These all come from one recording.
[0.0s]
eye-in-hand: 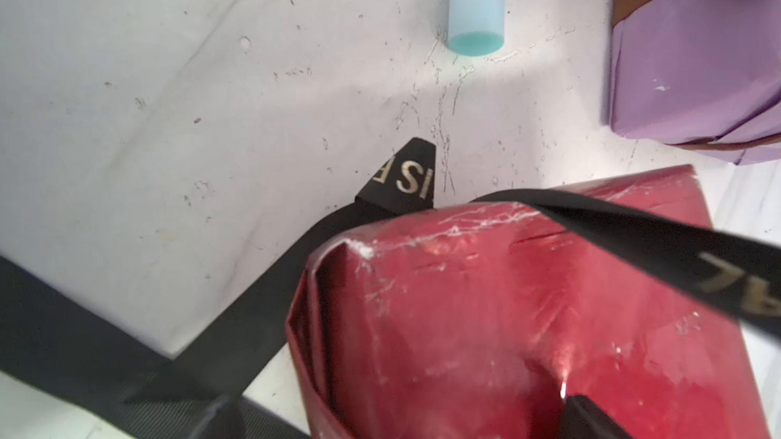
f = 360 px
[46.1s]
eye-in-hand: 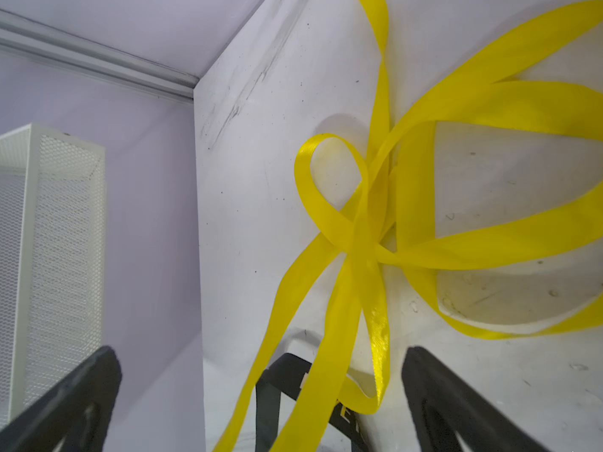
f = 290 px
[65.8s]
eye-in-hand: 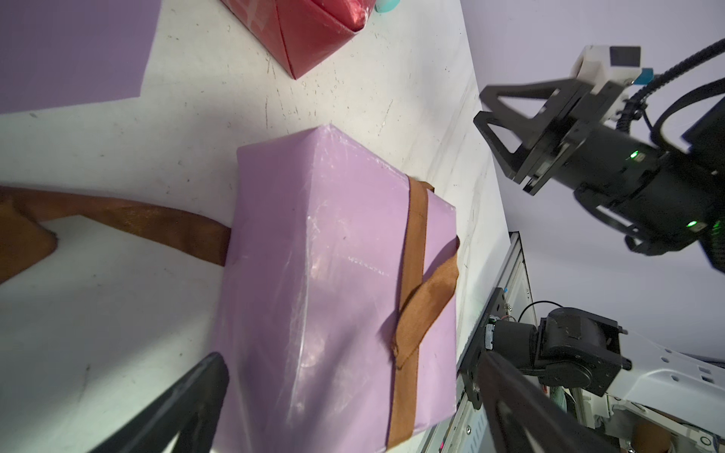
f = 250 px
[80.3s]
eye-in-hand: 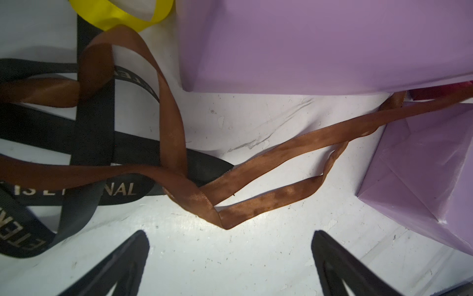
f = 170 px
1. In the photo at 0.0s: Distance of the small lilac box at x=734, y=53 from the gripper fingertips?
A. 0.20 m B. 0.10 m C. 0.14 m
A.
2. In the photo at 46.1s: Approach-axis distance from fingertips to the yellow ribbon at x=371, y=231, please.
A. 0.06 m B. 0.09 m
B.
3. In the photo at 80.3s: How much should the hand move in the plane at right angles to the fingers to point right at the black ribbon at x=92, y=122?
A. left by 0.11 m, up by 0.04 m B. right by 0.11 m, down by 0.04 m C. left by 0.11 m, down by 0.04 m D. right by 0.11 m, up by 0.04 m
A.
